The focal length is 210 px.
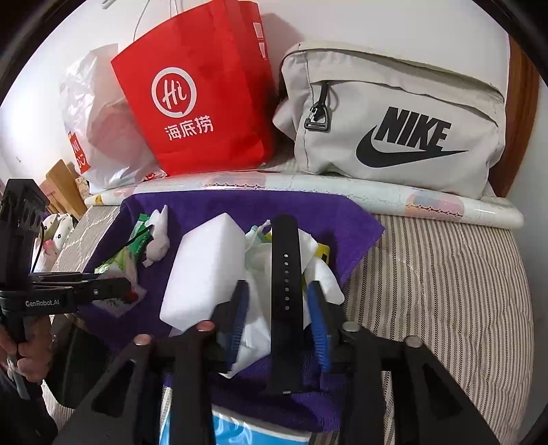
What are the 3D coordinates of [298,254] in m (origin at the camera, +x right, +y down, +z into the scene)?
(0.014, 0.015, 0.145)

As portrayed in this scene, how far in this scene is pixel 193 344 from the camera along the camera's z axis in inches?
2.60

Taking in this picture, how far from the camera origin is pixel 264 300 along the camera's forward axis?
0.130m

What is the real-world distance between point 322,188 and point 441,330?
0.194m

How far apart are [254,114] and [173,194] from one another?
157 mm

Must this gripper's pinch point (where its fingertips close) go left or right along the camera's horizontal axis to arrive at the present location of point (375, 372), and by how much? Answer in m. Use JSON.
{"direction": "right", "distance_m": 0.031}

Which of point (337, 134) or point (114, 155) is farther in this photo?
point (114, 155)

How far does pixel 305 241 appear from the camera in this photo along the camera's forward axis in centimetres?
16.3

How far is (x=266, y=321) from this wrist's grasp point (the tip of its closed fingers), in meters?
0.021

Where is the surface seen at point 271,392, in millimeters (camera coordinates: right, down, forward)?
(-4, 101, 106)

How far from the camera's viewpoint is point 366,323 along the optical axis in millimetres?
162

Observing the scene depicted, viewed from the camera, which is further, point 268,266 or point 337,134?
point 337,134

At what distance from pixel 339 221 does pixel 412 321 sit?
0.392 ft

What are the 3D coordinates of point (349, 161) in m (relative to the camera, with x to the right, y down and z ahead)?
(0.083, -0.084, 0.226)

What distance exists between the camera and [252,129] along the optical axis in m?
0.269

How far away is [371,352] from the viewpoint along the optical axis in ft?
0.206

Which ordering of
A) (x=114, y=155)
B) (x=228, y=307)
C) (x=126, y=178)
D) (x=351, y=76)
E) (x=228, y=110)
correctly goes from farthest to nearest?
(x=126, y=178) > (x=114, y=155) > (x=228, y=110) > (x=351, y=76) > (x=228, y=307)

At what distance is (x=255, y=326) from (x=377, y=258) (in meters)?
0.144

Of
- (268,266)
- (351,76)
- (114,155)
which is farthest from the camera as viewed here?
(114,155)

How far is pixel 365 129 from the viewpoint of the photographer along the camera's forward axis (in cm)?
19.8

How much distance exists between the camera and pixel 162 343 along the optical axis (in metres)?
0.067

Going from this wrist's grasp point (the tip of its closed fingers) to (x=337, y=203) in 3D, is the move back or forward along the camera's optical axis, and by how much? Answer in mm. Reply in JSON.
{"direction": "forward", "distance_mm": 75}

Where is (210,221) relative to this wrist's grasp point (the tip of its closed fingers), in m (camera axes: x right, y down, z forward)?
(-0.055, -0.046, 0.032)

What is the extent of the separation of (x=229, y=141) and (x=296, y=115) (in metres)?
0.106

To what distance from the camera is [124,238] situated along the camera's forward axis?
10.44 inches

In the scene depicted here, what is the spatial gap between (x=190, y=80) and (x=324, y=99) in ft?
0.584
